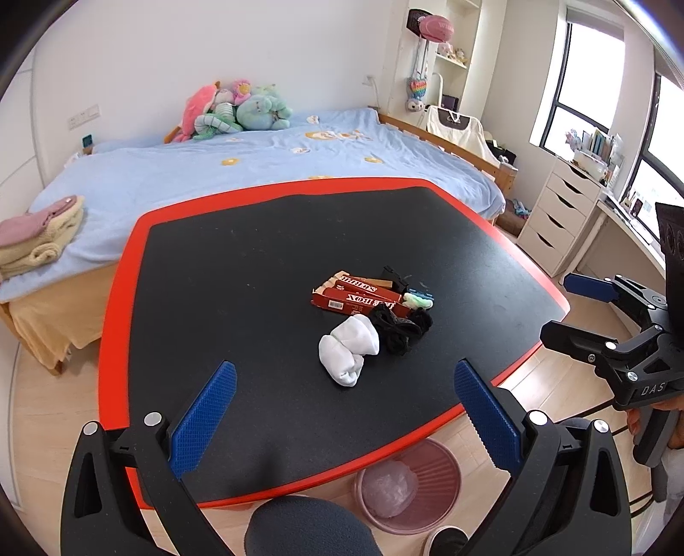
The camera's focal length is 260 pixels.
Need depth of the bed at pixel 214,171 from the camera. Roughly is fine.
That's 703 millimetres.

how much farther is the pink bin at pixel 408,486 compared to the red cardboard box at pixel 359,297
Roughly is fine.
Just about 206 millimetres.

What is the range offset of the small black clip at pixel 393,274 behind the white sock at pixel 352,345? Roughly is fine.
I'd say 92 millimetres.

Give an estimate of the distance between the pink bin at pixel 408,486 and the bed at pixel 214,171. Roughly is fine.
1055 millimetres

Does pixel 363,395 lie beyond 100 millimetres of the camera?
Yes

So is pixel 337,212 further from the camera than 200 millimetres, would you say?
Yes

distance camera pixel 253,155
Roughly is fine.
It's 825 millimetres away.

